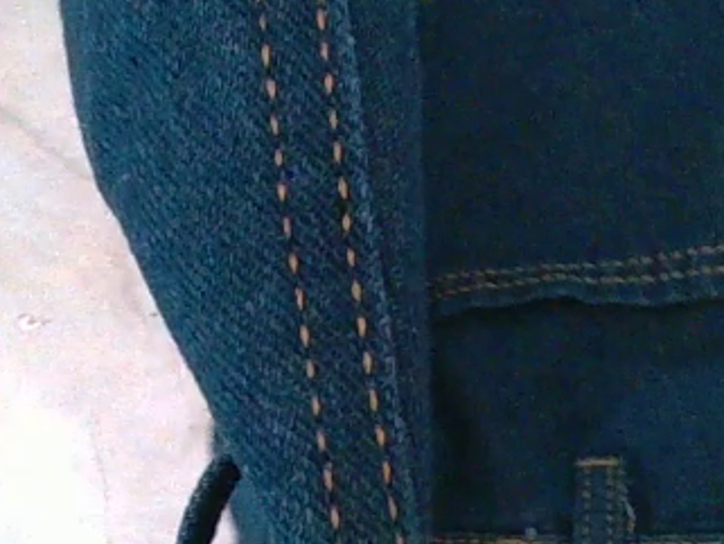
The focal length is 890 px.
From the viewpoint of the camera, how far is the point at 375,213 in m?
0.081

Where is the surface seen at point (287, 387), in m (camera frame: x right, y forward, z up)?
(-0.007, 0.079, -0.010)

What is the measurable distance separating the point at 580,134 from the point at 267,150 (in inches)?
8.05

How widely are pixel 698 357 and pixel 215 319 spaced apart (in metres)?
0.184

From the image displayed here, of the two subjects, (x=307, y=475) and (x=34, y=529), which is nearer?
(x=307, y=475)

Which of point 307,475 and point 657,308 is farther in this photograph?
point 657,308

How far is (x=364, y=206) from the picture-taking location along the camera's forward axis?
8.0 centimetres

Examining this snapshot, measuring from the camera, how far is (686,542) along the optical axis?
0.213 metres

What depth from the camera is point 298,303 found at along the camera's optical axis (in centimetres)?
7.9

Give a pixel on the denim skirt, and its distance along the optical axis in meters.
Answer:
(634, 281), 0.244 meters

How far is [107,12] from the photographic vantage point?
85mm

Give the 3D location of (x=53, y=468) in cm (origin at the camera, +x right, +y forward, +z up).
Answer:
(-9.8, 27.3, -6.2)

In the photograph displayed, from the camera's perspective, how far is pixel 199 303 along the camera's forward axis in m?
0.081

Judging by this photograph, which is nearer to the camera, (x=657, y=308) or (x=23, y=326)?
(x=657, y=308)

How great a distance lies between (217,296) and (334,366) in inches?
0.49

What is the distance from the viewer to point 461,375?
24.7 centimetres

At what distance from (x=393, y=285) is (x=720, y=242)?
0.187 meters

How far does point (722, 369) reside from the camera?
23.1 cm
